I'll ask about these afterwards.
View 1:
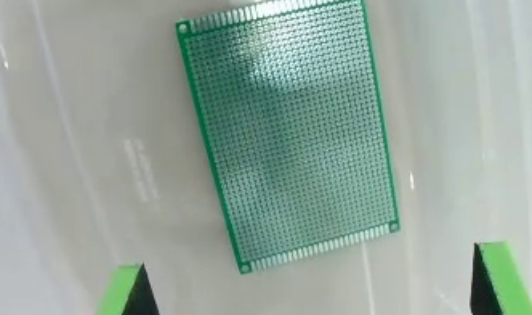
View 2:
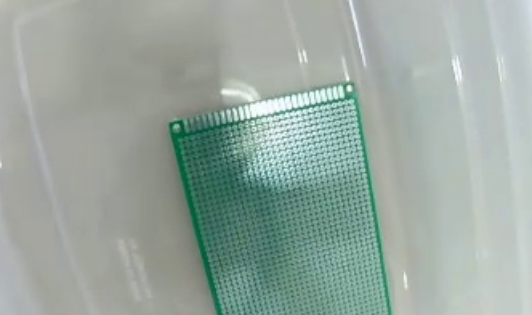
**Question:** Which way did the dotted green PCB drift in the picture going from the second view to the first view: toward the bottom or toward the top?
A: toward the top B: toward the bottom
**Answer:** A

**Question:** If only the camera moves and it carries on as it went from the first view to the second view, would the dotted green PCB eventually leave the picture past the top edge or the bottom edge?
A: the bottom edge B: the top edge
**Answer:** A

